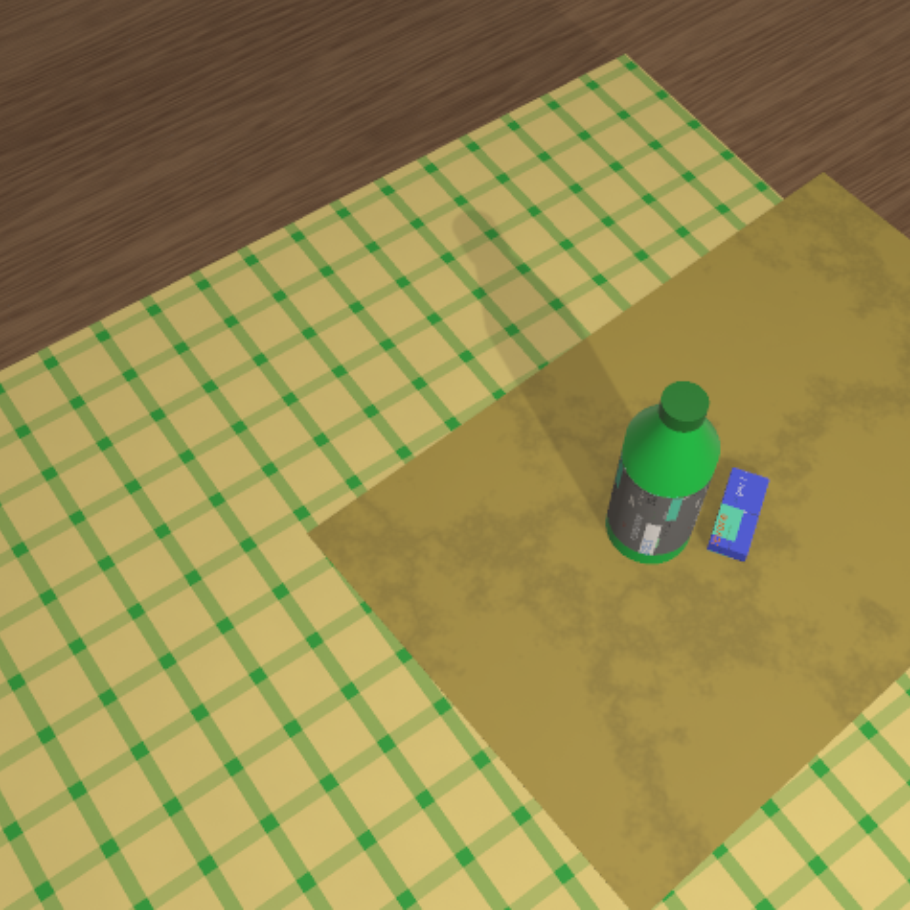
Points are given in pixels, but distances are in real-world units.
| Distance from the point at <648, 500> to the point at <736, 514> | 114 mm |
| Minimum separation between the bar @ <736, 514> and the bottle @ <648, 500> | 14 mm |
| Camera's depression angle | 60 deg |
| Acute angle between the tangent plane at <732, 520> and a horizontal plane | 0 deg |
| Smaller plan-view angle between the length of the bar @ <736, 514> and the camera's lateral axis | 69 deg |
